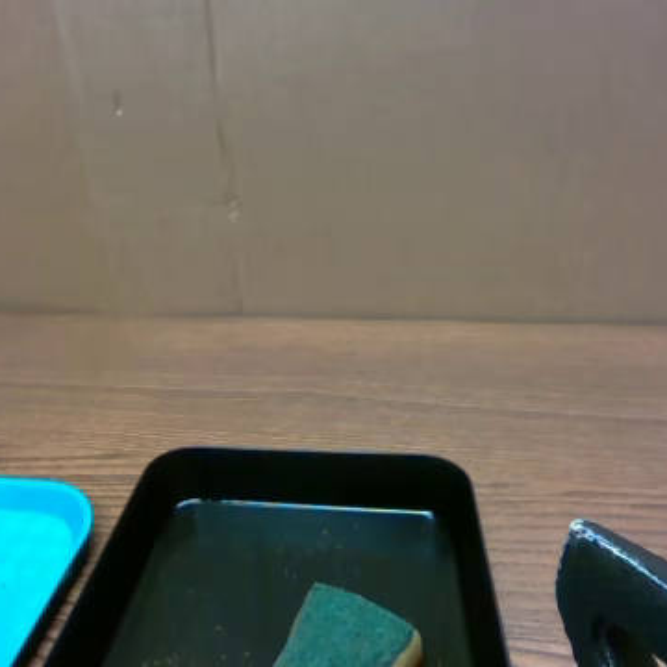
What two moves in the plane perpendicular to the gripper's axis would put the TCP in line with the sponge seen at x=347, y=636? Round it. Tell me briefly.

Shift 3 cm to the right and 15 cm down.

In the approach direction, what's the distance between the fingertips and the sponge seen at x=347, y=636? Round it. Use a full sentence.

Along the tool axis, the sponge seen at x=347, y=636 sits beyond the tool tip by 11 cm.

